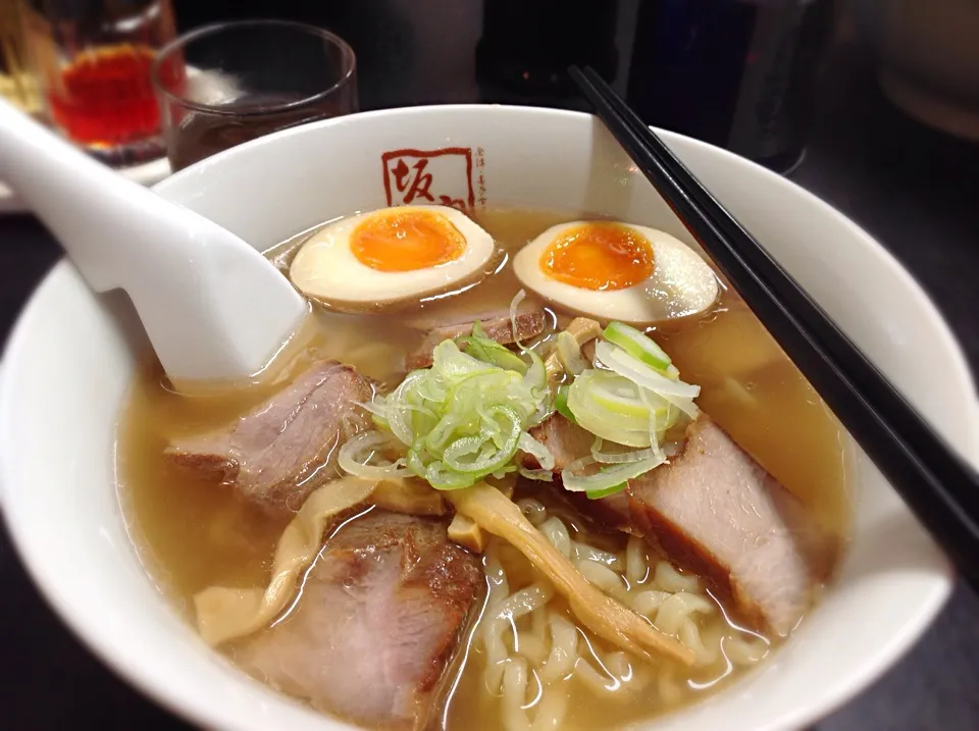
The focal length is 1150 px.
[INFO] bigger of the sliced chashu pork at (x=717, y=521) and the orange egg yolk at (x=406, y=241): sliced chashu pork
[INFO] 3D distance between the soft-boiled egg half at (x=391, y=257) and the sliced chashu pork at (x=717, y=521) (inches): 5
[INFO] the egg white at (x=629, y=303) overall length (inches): 2
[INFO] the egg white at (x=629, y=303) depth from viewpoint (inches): 12
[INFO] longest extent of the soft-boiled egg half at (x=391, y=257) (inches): 2
